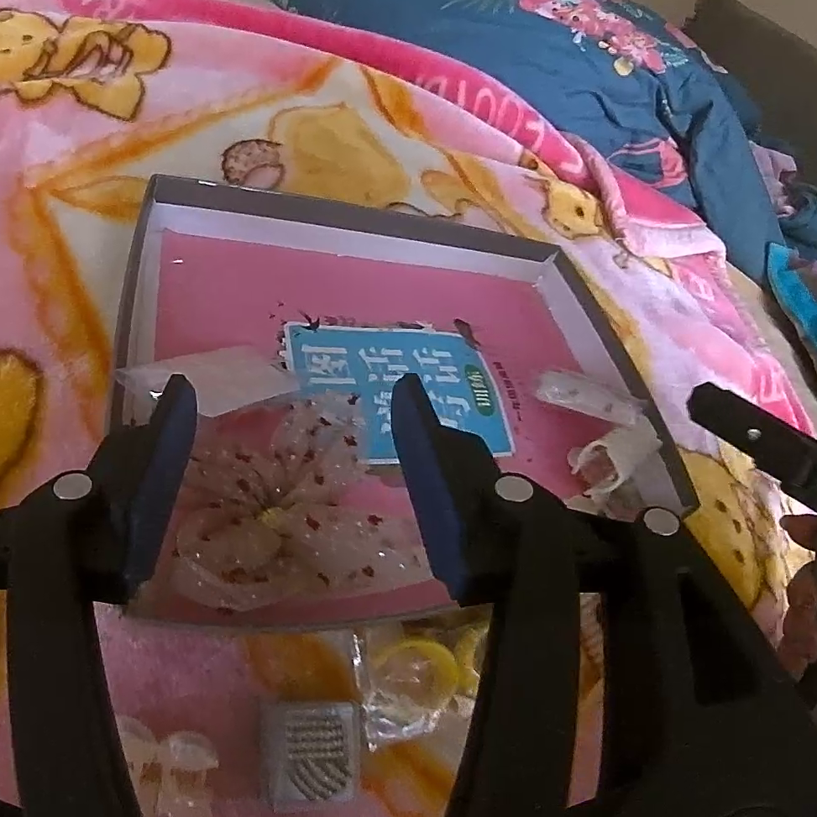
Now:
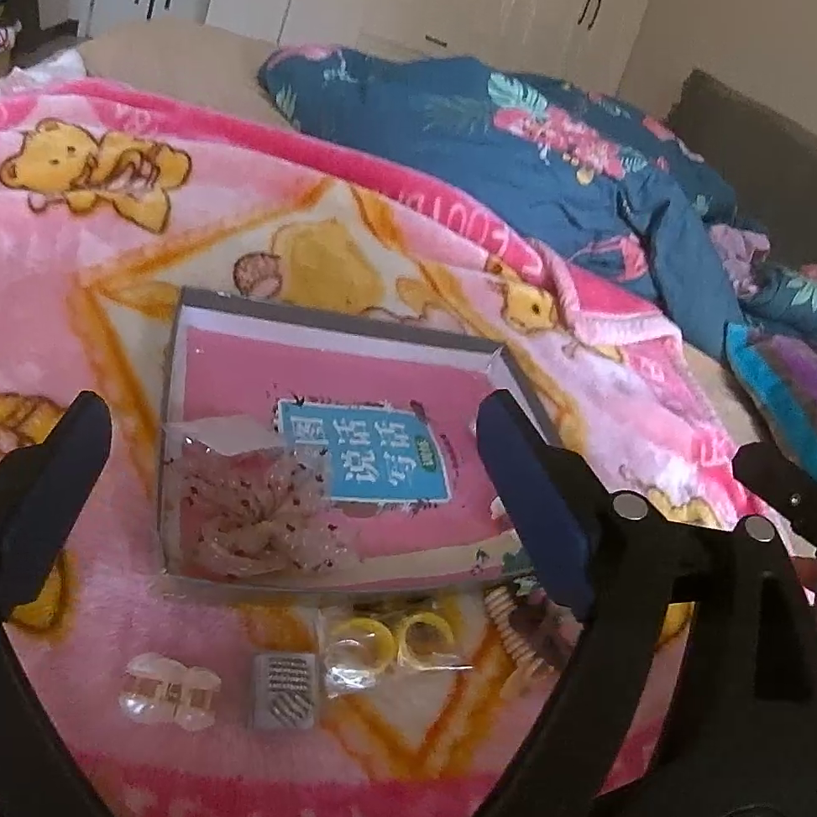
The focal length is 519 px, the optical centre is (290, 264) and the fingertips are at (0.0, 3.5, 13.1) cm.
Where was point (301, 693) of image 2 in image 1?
[335, 762]
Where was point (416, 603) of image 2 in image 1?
[483, 608]
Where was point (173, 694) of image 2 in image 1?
[152, 776]
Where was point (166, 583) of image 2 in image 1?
[131, 617]
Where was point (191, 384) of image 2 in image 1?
[166, 307]
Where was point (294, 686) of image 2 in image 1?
[324, 753]
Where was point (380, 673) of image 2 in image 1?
[440, 713]
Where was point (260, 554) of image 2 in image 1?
[268, 570]
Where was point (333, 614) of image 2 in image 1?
[375, 635]
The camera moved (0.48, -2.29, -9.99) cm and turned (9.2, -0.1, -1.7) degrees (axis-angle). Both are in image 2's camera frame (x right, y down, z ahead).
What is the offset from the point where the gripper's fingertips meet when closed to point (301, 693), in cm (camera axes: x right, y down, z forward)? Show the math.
Match in image 1: (335, 762)
Lens distortion: too large to triangulate
Depth by eye ~ 18.3 cm
Right of the camera ~ 0.5 cm
Down from the camera ~ 20.4 cm
Offset = (right, down, depth) - fingertips = (0.5, 20.4, 18.3) - (0.0, 3.5, 13.1) = (0.5, 16.9, 5.2) cm
Would closing now pinch that exact spot? no
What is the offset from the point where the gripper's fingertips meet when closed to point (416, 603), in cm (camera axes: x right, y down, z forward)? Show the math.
Match in image 1: (483, 608)
Lens distortion: large, but it has little effect on this depth
Without the rotation = (483, 608) rotated by (-9.2, 0.1, 1.7) degrees = (497, 751)
Shift in y = 751 - 603 = 148 px
Pixels from centre = 751 - 264 = 487 px
Depth = (focal length * move down - pixels from centre * move ahead) / shift = (519 * (-2.29) - 487 * (-9.99)) / 148 = (-1188.51 - (-4865.13)) / 148 = 3676.62 / 148 = 24.8 cm
Right of the camera ~ 7.3 cm
Down from the camera ~ 19.7 cm
Offset = (right, down, depth) - fingertips = (7.3, 19.7, 24.8) - (0.0, 3.5, 13.1) = (7.3, 16.2, 11.7) cm
Would closing now pinch that exact spot? no
